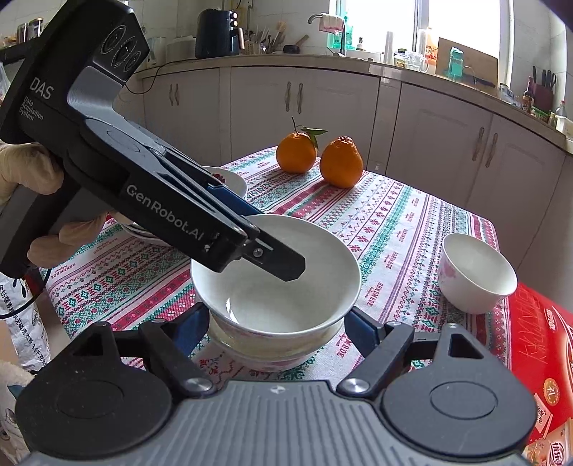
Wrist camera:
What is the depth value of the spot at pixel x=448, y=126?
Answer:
78.5 centimeters
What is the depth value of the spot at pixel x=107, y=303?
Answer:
23.4 centimeters
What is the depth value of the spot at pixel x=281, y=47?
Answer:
135.0 centimeters
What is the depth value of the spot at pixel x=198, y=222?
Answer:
9.2 centimeters
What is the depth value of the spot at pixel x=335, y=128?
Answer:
105.2 centimeters
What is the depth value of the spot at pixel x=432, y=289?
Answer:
27.9 centimeters
